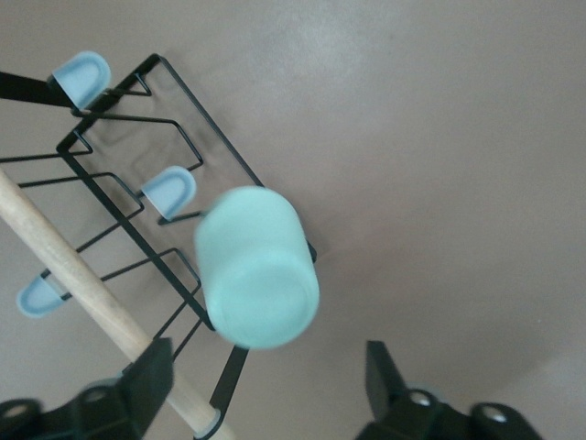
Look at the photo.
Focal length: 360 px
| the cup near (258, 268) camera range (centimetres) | 18.2 |
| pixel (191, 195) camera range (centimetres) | 19.1 |
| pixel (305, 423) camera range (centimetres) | 37.7 |
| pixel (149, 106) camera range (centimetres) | 31.6 |
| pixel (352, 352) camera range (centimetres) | 35.3 |
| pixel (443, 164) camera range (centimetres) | 30.5 |
